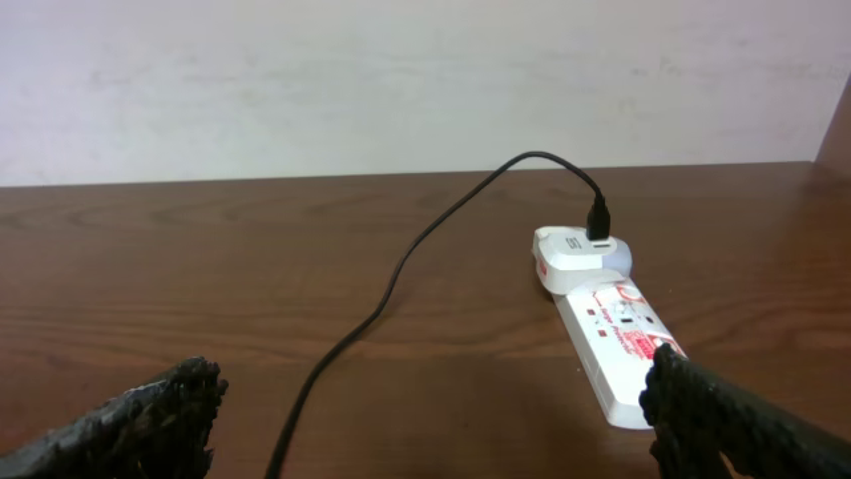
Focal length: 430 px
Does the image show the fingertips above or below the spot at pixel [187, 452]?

above

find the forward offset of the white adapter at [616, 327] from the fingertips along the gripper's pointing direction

17.9 cm

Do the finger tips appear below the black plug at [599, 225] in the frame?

yes

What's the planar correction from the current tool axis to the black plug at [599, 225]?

13.8 cm to the right, 6.1 cm down

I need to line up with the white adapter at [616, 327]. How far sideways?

13.7 cm to the right

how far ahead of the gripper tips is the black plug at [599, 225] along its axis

24.2 cm

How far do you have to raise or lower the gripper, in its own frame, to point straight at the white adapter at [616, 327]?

11.3 cm down

